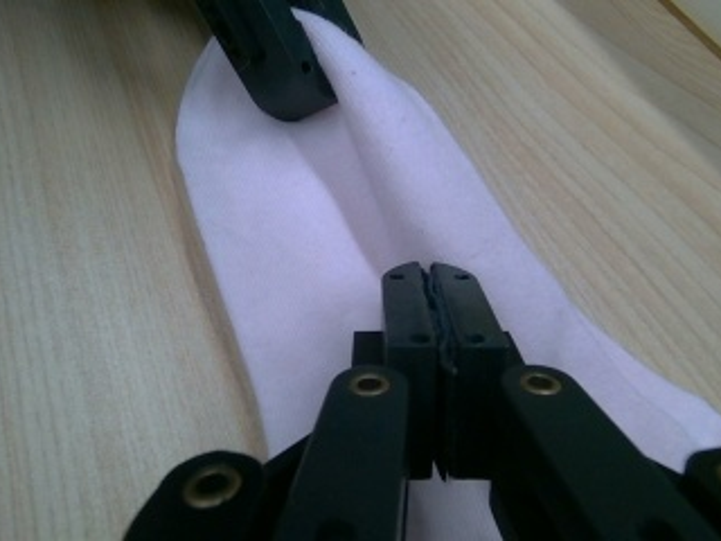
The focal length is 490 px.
distance camera to the spot at (593, 318) (mm) ... 120
sensor-to-spot at (262, 273) distance (mm) ... 106
the spot at (174, 318) vs the spot at (559, 61) nearer ... spot at (174, 318)
point-to-point distance the spot at (487, 409)–the spot at (174, 318) (mm) ... 78
